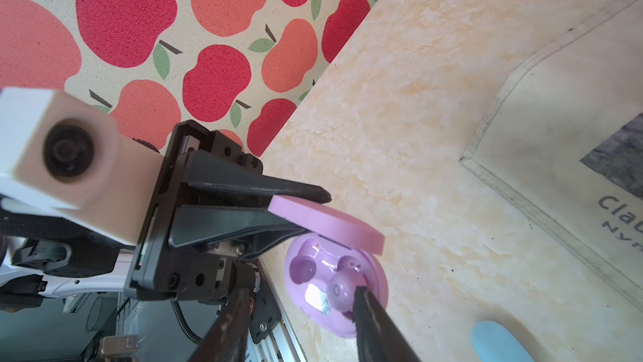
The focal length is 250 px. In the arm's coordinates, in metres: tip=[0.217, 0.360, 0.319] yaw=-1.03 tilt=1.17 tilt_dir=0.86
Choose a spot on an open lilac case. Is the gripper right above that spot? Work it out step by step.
Open lilac case: at (297, 284)
Going straight down, the gripper lands at: (332, 309)
Gap right in the picture ~ -0.021 m
Gap up in the picture ~ 0.012 m
Picture right, in the arm's axes = (cos(yaw), sin(yaw)) = (cos(-1.03), sin(-1.03)) = (0.515, -0.857)
Picture up, in the arm's axes = (-sin(yaw), cos(yaw)) = (0.857, 0.515)
Move = gap right * picture right + gap up * picture up = -0.021 * (0.515, -0.857) + 0.012 * (0.857, 0.515) = (-0.001, 0.024) m
Target = tip + move = (0.217, 0.360) + (-0.001, 0.024) = (0.216, 0.384) m
Length of the move = sqrt((-0.001)**2 + 0.024**2) = 0.024 m
Lined up (within 0.02 m)? 0.024 >= 0.02, so no
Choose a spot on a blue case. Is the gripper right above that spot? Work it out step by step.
Blue case: at (504, 355)
Going straight down, the gripper lands at: (332, 309)
Gap right in the picture ~ 0.045 m
Gap up in the picture ~ -0.019 m
Picture right, in the arm's axes = (cos(yaw), sin(yaw)) = (cos(-1.03), sin(-1.03)) = (0.515, -0.857)
Picture up, in the arm's axes = (-sin(yaw), cos(yaw)) = (0.857, 0.515)
Move = gap right * picture right + gap up * picture up = 0.045 * (0.515, -0.857) + (-0.019) * (0.857, 0.515) = (0.007, -0.048) m
Target = tip + move = (0.217, 0.360) + (0.007, -0.048) = (0.224, 0.312) m
Length of the move = sqrt(0.007**2 + (-0.048)**2) = 0.049 m
Lined up (within 0.02 m)? 0.049 >= 0.02, so no
